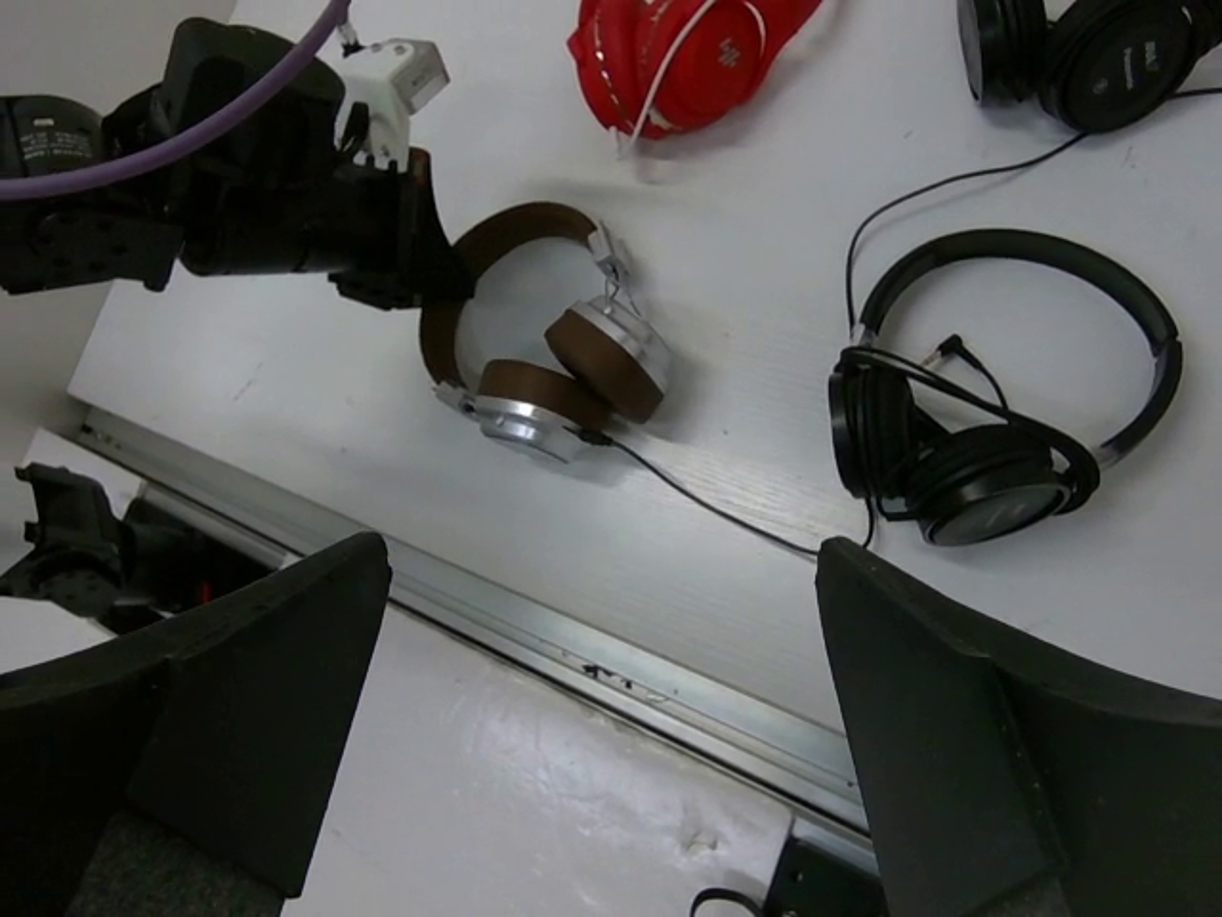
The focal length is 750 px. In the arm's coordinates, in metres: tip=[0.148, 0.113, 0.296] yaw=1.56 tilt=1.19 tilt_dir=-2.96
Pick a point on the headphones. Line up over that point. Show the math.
Headphones: at (986, 482)
Spot straight below the gripper: (849, 621)
Offset right in the picture ~ 0.073 m
Offset up in the picture ~ 0.057 m
Picture right, in the arm's axes = (cos(yaw), sin(yaw)) = (cos(1.56), sin(1.56)) = (0.011, 1.000)
Picture up, in the arm's axes = (-sin(yaw), cos(yaw)) = (-1.000, 0.011)
Move = offset right * picture right + offset up * picture up = 0.073 * (0.011, 1.000) + 0.057 * (-1.000, 0.011) = (-0.056, 0.074) m
Target = tip + move = (0.148, 0.113) + (-0.056, 0.074) = (0.092, 0.187) m
Length of the move = sqrt((-0.056)**2 + 0.074**2) = 0.093 m
Lined up already (within 0.02 m)? 0.093 >= 0.02, so no
